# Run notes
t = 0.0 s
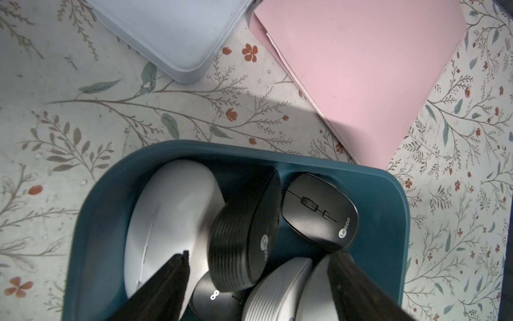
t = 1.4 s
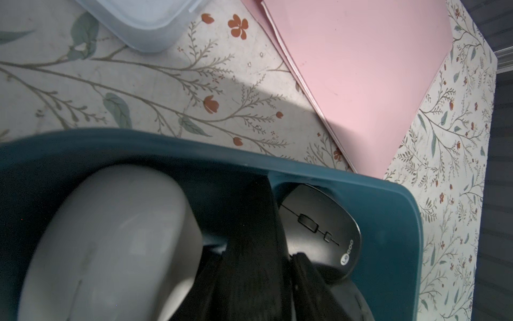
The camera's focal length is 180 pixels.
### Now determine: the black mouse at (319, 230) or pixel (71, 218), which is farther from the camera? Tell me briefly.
The black mouse at (319, 230), by depth.

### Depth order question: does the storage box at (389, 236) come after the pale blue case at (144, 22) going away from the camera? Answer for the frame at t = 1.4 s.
yep

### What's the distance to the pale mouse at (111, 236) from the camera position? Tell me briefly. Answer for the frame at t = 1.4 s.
About 6.5 cm from the camera.

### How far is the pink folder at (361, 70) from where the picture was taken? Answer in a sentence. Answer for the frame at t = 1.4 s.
The camera is 18.5 cm from the pink folder at (361, 70).

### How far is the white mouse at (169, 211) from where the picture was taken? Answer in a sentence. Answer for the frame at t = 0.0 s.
The white mouse at (169, 211) sits about 11.3 cm away.

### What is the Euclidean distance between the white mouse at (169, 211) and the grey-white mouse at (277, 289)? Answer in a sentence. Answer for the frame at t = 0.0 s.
The distance is about 9.9 cm.

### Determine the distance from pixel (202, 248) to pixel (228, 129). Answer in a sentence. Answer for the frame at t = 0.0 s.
I get 9.8 cm.

